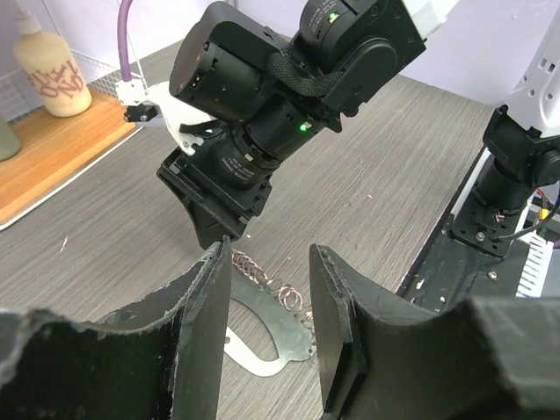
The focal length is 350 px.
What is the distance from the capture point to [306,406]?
324mm

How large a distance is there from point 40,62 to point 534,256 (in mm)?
747

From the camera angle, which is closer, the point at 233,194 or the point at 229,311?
the point at 233,194

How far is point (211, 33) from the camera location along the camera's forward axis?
0.208 m

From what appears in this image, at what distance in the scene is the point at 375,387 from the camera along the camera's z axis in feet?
0.207

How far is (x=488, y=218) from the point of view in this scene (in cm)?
45.8

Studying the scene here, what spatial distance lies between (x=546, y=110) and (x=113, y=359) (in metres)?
0.431

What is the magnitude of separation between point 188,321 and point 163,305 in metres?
0.011

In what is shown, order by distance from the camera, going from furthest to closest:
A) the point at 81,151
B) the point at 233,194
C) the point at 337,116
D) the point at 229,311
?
the point at 81,151 → the point at 229,311 → the point at 233,194 → the point at 337,116

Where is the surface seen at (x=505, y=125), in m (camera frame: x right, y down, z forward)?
(0.259, -0.097, 0.391)

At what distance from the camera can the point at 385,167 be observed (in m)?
0.537

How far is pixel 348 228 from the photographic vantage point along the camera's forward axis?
0.460 meters

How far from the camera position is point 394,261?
0.427 meters

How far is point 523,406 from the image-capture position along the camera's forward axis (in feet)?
0.097

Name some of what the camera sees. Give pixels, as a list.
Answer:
- keyring (294, 336)

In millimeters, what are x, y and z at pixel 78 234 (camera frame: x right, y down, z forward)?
(-265, 32, 451)

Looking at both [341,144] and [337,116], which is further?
[341,144]

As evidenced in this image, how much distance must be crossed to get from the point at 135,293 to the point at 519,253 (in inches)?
18.62
